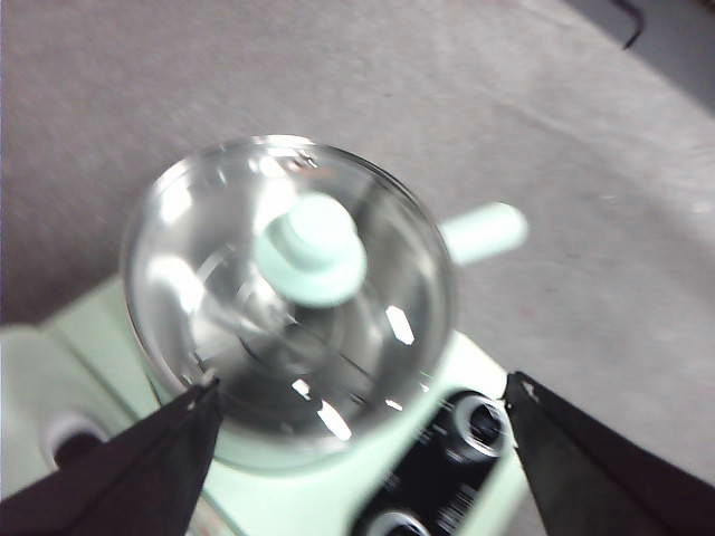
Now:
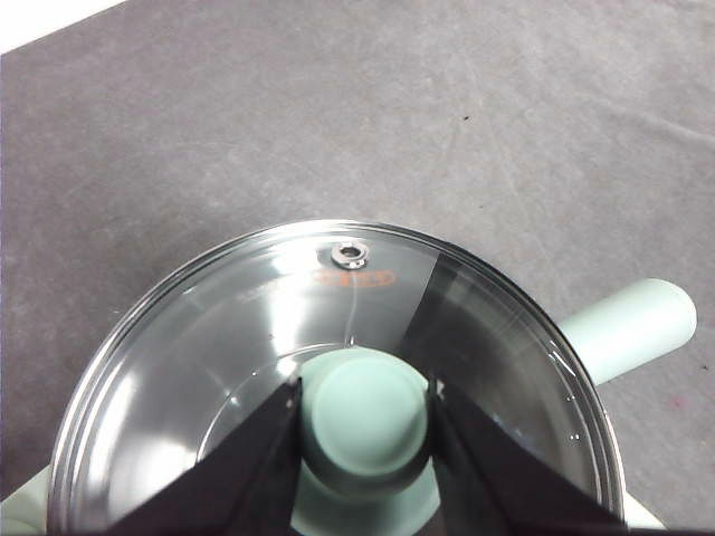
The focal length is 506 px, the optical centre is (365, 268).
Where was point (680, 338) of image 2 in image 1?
[515, 241]
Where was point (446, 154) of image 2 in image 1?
[370, 122]
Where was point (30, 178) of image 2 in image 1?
[18, 106]
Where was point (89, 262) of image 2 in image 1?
[74, 178]
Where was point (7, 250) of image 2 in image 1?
[1, 163]
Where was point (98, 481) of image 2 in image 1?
[148, 269]
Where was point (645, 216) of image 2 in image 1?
[515, 182]
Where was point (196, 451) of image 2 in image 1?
[202, 268]
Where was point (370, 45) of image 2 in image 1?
[311, 27]
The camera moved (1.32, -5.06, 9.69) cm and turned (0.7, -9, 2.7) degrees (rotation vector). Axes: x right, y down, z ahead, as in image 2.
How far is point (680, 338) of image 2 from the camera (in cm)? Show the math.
Same point in image 1: (515, 241)
Lens distortion: small
Corrected for the turn = (515, 241) rotated by (-0.7, 9, -2.7) degrees = (605, 236)
Shift in y = 236 - 338 = -102 px
Pixels from centre = 236 - 268 = -32 px
Depth = (focal length × move down - pixels from centre × move ahead) / shift = (506 × (-5.06) - (-32) × 9.69) / (-102) = (-2560.36 - (-310.08)) / (-102) = -2250.28 / (-102) = 22.1 cm
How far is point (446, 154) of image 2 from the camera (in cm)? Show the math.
Same point in image 1: (370, 122)
Lens distortion: small
Corrected for the turn = (370, 122) rotated by (-0.7, 9, -2.7) degrees = (443, 125)
Shift in y = 125 - 154 = -29 px
Pixels from centre = 125 - 268 = -143 px
Depth = (focal length × move down - pixels from centre × move ahead) / shift = (506 × (-5.06) - (-143) × 9.69) / (-29) = (-2560.36 - (-1385.67)) / (-29) = -1174.69 / (-29) = 40.5 cm
